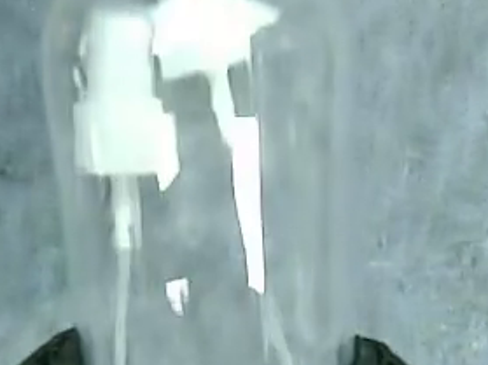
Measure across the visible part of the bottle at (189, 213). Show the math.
Real size ≈ 6.9 cm
Endpoints: (64, 215), (345, 211)
Apparent size = √((345 − 64)² + (215 − 211)²) = 281 px
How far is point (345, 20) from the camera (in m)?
0.192
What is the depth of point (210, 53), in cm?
17.0
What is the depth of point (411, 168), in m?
0.201
